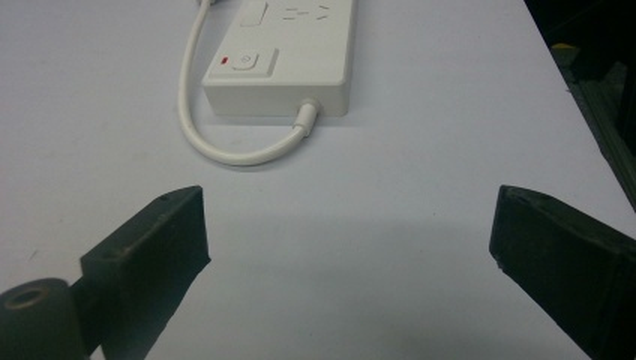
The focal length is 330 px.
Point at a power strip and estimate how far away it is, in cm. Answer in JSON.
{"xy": [281, 63], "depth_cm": 19.8}
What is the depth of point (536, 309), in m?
0.127
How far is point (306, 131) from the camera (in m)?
0.187
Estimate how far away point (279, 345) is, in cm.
12.8
